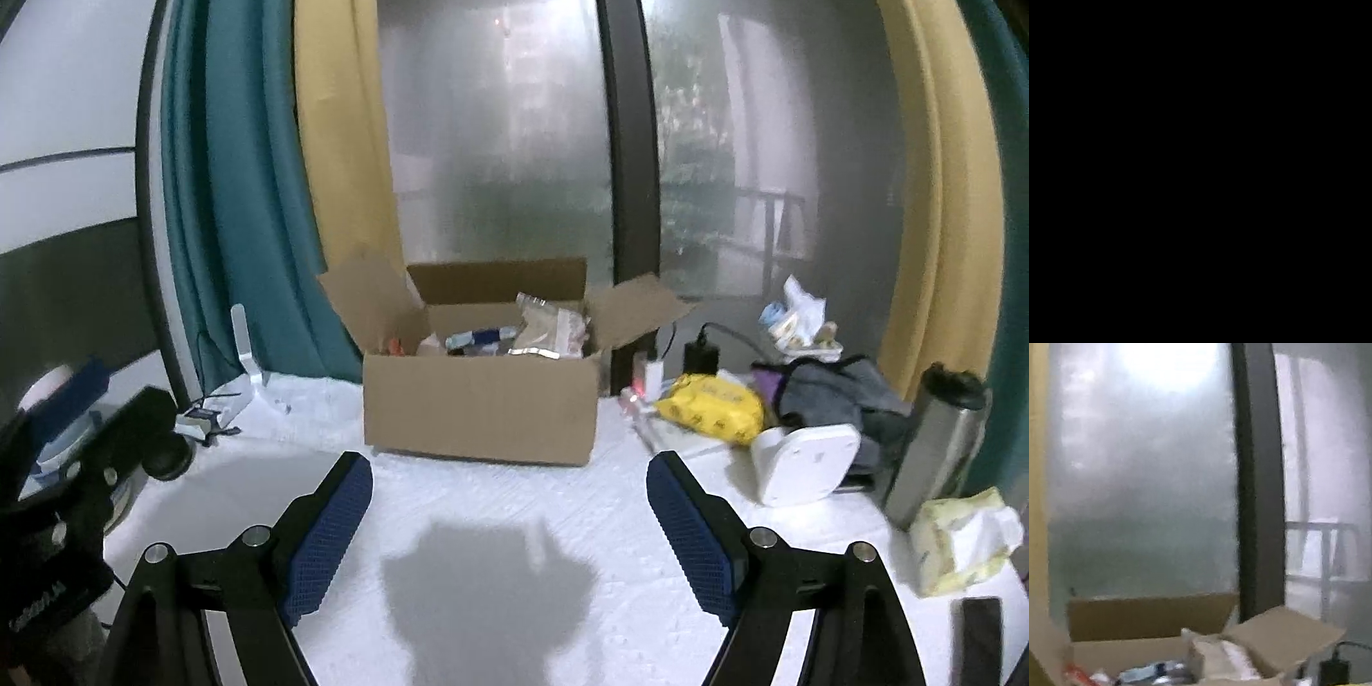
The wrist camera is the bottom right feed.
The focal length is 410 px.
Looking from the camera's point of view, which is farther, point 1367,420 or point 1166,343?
point 1367,420

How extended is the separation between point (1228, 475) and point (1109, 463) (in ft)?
0.744

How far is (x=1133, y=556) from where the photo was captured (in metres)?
0.719

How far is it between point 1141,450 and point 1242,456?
0.191 meters

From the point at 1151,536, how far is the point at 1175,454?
161 millimetres

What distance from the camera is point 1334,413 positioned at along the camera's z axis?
83.1cm

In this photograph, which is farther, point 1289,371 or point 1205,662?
point 1289,371

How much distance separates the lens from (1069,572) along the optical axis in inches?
26.85

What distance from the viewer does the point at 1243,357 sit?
0.756m

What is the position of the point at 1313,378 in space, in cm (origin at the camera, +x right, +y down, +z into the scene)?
(24.9, -30.2, 82.1)

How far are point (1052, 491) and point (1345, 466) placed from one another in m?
0.596

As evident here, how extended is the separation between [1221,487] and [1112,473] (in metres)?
0.207

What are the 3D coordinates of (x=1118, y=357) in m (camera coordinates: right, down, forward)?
(-0.148, -0.312, 0.734)

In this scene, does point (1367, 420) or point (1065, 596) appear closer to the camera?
point (1065, 596)

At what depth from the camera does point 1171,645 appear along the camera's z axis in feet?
2.178

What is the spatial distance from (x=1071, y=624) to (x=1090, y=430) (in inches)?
13.81

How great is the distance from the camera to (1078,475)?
69.8 centimetres

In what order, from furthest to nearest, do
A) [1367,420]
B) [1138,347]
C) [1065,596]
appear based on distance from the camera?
[1367,420] > [1138,347] > [1065,596]

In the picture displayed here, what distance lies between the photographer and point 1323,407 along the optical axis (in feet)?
2.703

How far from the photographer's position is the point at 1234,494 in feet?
2.575

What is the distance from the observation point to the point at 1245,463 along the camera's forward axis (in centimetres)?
76.2

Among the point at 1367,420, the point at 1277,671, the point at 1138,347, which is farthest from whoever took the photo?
the point at 1367,420

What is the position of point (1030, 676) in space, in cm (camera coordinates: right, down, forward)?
(-25.8, 24.3, 53.9)
